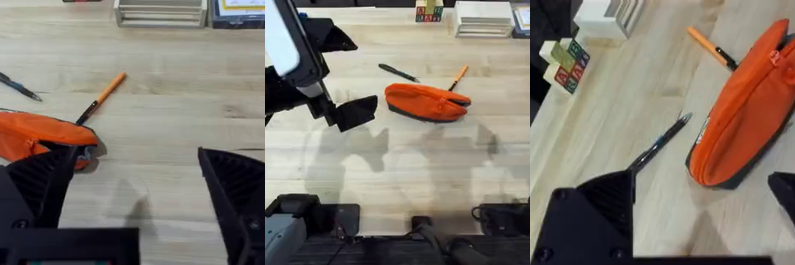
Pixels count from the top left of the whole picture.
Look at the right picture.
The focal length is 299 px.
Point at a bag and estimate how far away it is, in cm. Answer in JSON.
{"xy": [748, 107], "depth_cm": 34.4}
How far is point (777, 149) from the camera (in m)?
0.39
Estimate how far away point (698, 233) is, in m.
0.40
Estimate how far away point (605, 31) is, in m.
0.59
